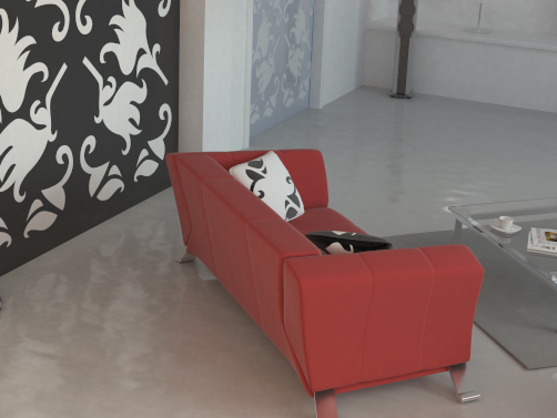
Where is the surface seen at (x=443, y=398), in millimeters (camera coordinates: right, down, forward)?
(746, 855, 4544)

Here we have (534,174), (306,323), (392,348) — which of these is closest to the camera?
(306,323)

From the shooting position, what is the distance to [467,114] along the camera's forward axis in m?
9.29

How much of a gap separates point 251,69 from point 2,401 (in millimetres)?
4097

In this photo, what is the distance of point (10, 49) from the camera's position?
206 inches

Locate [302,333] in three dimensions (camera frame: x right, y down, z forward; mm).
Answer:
(99, 516, 4158)

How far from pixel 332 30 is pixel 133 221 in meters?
3.64

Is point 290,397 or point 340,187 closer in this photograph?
point 290,397

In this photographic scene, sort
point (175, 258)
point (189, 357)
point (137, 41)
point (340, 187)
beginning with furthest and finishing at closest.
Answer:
point (340, 187), point (137, 41), point (175, 258), point (189, 357)

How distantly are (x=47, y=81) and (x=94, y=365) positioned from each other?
5.79 ft

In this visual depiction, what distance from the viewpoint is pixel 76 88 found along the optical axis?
582 centimetres

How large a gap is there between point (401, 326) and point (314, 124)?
4590 millimetres

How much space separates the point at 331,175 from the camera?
7442mm

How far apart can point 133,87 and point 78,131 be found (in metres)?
0.62

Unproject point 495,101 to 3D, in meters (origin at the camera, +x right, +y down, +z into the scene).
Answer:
(2.15, -1.07, 9.72)

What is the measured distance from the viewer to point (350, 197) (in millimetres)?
6997

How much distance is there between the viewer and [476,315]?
5320mm

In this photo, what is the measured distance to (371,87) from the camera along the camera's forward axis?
10.2 meters

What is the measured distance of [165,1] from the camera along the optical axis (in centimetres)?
652

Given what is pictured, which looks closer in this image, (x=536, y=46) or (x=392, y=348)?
(x=392, y=348)

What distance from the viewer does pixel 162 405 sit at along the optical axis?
440 cm

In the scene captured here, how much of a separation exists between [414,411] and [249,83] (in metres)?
3.99

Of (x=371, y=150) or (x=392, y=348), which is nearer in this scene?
(x=392, y=348)
